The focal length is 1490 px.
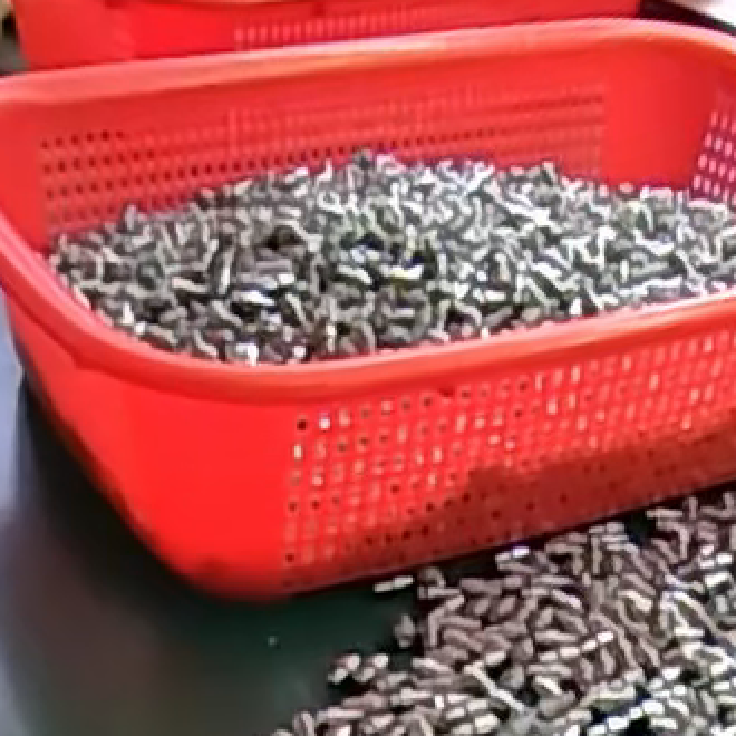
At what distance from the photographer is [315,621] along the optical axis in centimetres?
34.6

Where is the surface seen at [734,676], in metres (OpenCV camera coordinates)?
(0.082, 0.069, 0.326)

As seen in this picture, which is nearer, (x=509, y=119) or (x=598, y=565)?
(x=598, y=565)

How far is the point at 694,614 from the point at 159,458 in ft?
0.428

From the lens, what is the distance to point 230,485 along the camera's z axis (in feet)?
1.034

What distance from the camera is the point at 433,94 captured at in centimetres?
51.6

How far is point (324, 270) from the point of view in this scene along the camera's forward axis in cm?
40.4

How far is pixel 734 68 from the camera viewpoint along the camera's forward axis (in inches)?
20.33

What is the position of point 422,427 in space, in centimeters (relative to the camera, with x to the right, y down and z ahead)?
(1.2, 1.3, 32.7)

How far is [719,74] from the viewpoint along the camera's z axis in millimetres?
520

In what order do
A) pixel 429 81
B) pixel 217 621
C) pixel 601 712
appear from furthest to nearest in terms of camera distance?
pixel 429 81 > pixel 217 621 > pixel 601 712

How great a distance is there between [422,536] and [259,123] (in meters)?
0.189

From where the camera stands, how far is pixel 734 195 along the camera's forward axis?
51.4 cm

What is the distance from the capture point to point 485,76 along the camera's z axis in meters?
0.520

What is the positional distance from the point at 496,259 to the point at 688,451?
79 mm

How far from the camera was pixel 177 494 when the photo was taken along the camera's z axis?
322 millimetres

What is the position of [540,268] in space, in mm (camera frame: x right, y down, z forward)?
(49, -28, 418)

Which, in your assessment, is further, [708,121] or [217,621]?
[708,121]

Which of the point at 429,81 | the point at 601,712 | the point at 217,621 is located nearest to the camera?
the point at 601,712

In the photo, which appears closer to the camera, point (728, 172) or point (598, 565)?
point (598, 565)

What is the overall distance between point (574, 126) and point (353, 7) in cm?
10.2

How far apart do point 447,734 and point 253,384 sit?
0.273 ft

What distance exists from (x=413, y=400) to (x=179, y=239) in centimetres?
14.2
